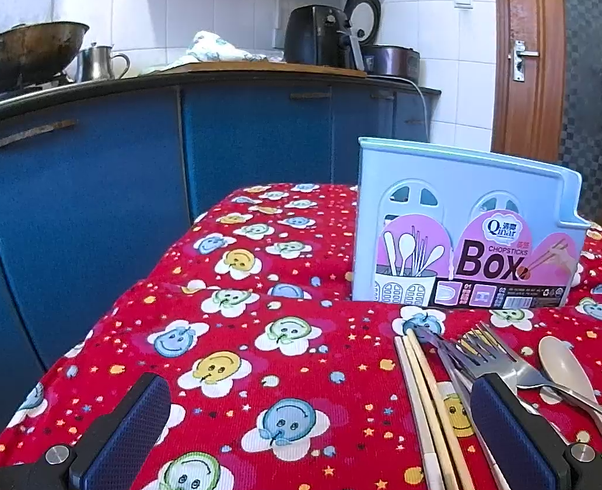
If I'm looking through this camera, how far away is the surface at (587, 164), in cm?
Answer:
It's 109.3 centimetres away.
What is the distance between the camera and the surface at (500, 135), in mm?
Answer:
The depth is 1298 millimetres.
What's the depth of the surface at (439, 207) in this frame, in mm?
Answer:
The depth is 221 millimetres.
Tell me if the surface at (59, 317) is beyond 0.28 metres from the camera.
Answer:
Yep
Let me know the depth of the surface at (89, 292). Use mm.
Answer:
Maybe 557 millimetres.
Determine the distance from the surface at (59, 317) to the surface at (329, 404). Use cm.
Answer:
Approximately 56.0 centimetres.
